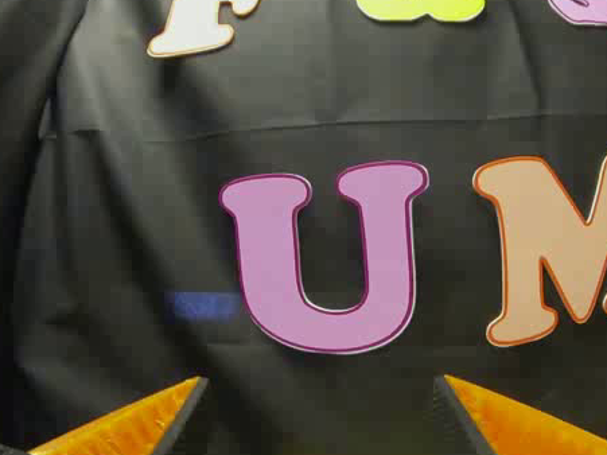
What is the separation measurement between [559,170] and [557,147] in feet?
0.13

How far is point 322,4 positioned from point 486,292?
0.60m

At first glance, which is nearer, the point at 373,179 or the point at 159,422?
the point at 159,422

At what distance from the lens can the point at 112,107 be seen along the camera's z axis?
26.52 inches

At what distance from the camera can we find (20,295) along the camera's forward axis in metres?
0.65

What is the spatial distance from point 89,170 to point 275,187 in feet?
1.09

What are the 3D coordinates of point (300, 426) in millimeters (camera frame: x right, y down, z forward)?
(-8, 365, 629)

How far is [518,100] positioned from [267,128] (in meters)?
0.40

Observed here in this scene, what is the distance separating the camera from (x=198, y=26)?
69.2 cm

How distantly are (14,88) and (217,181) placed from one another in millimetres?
454

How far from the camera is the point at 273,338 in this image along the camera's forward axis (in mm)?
627

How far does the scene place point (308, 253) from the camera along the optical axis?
62.0cm

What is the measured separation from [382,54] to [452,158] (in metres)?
0.22

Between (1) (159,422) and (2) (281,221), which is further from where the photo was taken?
(2) (281,221)

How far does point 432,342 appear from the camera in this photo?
592mm

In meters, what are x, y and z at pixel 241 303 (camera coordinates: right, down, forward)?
(-0.094, 0.131, 0.639)

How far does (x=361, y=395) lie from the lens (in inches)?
24.04

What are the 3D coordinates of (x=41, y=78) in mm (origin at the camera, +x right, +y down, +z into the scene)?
(-514, -312, 676)

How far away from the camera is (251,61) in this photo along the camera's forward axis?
2.158ft

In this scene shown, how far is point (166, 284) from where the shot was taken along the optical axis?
65.4cm
